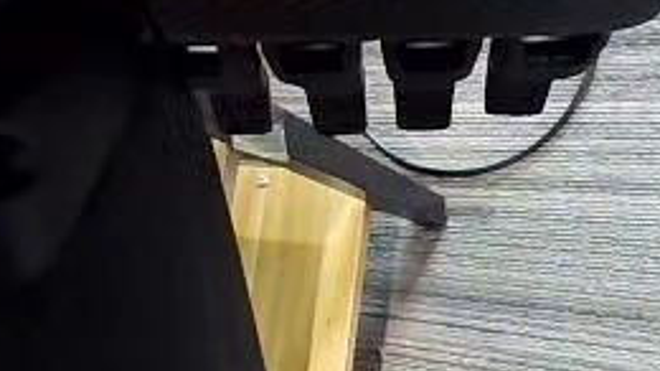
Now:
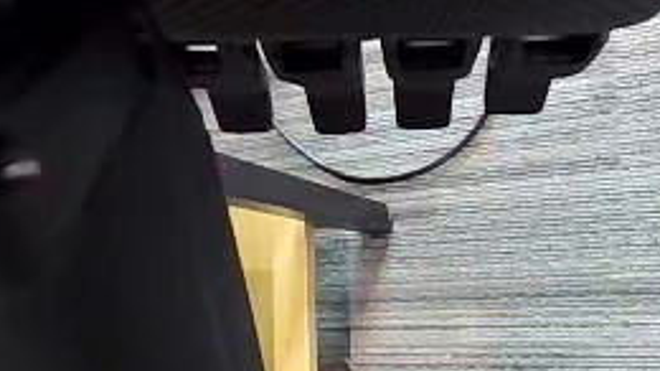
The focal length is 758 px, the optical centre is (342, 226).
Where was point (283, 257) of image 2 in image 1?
[336, 235]
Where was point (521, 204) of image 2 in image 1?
[583, 218]
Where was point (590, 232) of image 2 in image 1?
[650, 257]
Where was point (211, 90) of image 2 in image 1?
on the gripper
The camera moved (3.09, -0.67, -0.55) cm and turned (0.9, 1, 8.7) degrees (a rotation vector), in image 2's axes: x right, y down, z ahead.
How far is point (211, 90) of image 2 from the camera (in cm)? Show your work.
In image 1: it moves with the camera, so can't triangulate
Estimated depth ≈ 9.4 cm
